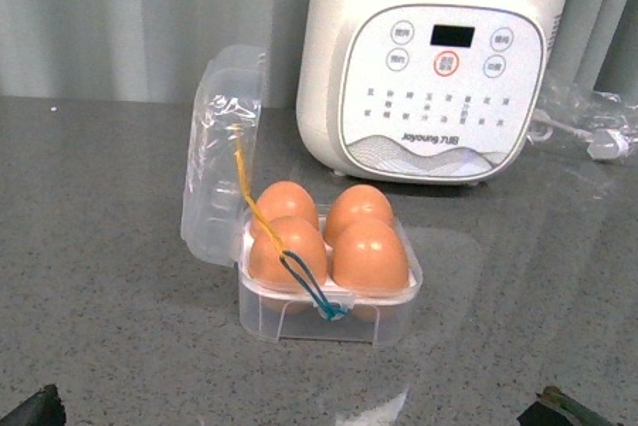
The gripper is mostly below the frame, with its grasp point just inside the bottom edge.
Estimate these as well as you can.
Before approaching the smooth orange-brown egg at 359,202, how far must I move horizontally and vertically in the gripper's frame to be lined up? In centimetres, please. right by 6.0 cm, down by 5.3 cm
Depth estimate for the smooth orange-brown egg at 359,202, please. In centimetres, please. about 33.3 cm
